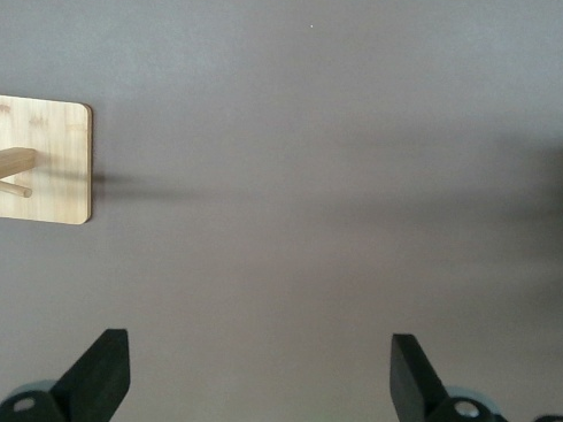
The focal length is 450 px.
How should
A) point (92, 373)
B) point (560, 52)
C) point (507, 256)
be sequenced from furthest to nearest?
point (507, 256) → point (560, 52) → point (92, 373)

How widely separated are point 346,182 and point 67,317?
0.44 metres

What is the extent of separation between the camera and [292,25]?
541mm

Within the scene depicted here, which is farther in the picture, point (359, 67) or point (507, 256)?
point (507, 256)

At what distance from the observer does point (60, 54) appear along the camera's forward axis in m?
0.55

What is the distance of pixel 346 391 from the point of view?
2.226ft

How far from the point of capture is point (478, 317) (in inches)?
25.47

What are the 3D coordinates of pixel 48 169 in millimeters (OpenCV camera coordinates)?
(-303, -54, 580)

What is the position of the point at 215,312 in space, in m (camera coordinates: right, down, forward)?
(-0.094, 0.144, 0.645)

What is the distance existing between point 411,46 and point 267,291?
1.246 feet

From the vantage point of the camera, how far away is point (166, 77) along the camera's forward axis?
558 millimetres

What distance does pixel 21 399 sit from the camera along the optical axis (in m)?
0.12

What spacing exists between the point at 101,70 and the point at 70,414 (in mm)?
522

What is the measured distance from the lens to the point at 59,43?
547 mm

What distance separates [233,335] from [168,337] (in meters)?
0.10

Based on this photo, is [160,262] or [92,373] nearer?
[92,373]

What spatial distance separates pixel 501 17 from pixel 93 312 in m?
0.68

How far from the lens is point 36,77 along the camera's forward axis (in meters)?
0.56

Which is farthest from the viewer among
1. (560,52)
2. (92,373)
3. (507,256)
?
(507,256)

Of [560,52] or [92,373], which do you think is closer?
[92,373]

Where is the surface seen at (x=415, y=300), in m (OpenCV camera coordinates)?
(0.191, 0.128, 0.639)

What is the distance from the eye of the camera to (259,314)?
2.118ft

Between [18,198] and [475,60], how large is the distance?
621 mm
